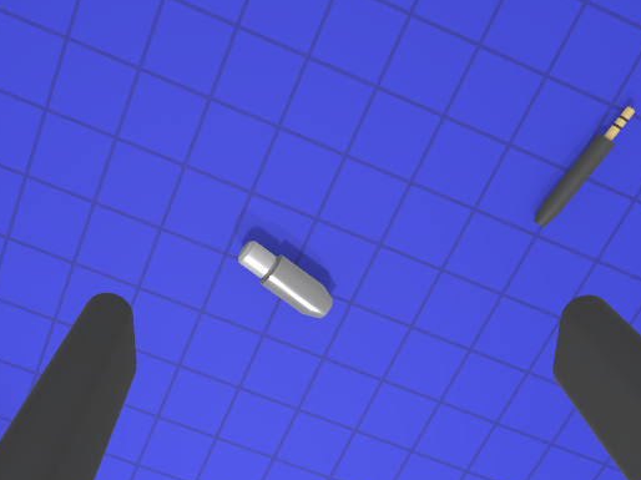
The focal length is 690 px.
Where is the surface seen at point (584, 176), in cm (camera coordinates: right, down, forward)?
(10.2, -2.5, 27.6)

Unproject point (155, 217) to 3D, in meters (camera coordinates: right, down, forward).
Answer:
(-0.068, -0.009, 0.282)

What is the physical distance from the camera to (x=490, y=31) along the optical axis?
264 millimetres

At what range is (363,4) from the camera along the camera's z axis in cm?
25.9

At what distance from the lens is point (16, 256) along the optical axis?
28.4cm

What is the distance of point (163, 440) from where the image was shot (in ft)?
1.039

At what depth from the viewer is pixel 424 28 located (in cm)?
26.2

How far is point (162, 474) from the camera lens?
0.323m

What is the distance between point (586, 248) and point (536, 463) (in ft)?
0.351

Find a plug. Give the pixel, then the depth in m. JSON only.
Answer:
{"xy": [286, 281], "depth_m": 0.278}

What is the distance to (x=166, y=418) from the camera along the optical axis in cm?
31.3

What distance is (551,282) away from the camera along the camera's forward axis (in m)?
0.299
